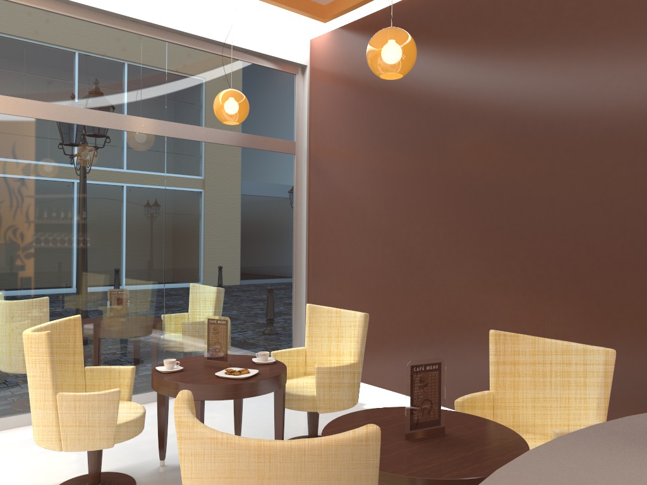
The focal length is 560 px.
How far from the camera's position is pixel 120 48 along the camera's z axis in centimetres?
502

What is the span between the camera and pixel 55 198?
4671mm

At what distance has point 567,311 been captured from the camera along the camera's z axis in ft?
12.8

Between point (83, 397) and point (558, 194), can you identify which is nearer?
point (83, 397)

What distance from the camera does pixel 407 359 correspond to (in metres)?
5.18

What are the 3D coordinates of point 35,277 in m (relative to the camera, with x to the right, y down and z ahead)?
(-2.35, 0.29, 4.58)

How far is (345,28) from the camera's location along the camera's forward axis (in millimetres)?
5879

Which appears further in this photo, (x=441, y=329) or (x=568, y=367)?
(x=441, y=329)

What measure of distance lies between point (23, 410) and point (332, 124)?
3.94 metres

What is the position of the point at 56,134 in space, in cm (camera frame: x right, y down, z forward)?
(-223, -90, 467)

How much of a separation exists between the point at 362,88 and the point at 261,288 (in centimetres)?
234

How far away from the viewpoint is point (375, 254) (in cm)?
551

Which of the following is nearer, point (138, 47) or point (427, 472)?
point (427, 472)

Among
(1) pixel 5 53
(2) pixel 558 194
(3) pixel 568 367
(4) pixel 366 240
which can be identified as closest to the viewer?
(3) pixel 568 367

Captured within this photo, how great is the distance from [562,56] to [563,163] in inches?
29.7

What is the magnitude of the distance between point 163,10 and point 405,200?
9.35ft

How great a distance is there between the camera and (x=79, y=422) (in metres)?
3.06

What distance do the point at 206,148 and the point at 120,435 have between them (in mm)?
3129

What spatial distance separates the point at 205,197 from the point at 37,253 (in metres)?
1.62

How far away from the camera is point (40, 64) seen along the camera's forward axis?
15.0ft

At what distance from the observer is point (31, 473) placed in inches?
142

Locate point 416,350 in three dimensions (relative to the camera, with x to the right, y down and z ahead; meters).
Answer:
(0.84, 0.98, 5.10)

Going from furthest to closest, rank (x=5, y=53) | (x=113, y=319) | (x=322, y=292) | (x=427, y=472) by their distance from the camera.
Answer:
1. (x=322, y=292)
2. (x=113, y=319)
3. (x=5, y=53)
4. (x=427, y=472)
